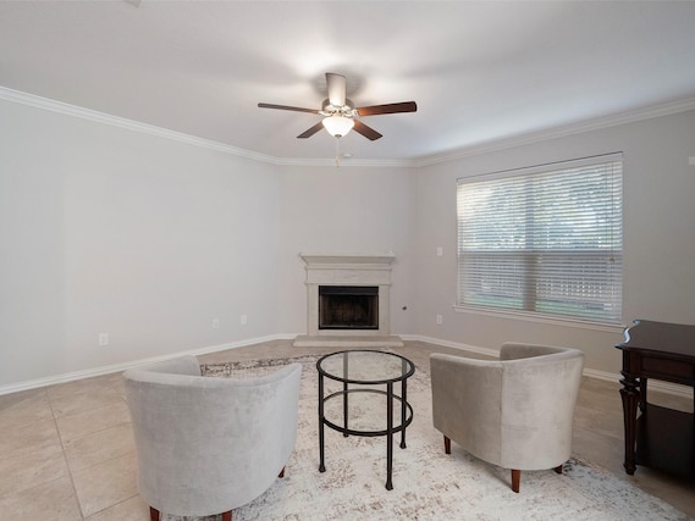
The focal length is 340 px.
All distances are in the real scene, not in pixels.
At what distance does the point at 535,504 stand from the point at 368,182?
4.25m

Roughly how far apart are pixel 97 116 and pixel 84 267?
1549 mm

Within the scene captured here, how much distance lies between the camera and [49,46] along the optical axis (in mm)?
2351

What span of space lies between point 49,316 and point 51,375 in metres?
0.57

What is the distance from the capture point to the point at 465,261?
466 centimetres

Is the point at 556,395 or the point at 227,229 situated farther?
the point at 227,229

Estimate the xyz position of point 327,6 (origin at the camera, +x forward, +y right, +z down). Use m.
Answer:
(1.93, -0.11, -1.43)

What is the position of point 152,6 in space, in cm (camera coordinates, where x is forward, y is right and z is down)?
(195, -111, -145)

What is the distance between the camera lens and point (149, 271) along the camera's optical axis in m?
3.93

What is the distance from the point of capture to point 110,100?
3.18 metres

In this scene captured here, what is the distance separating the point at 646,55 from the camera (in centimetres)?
239

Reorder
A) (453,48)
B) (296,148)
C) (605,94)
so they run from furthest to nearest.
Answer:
(296,148), (605,94), (453,48)

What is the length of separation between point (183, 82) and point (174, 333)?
2795 mm

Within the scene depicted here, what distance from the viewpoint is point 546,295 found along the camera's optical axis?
13.0 feet

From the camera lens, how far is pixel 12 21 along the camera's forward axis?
2.11 m

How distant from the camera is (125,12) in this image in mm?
2001

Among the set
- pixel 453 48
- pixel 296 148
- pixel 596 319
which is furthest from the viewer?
pixel 296 148

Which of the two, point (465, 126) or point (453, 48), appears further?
point (465, 126)

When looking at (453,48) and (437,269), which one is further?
(437,269)

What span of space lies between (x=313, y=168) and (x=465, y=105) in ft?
8.32

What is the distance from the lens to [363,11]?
77.1 inches

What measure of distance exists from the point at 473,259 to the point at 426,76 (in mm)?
2622

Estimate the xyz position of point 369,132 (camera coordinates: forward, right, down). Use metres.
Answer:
(3.01, 0.19, -1.13)
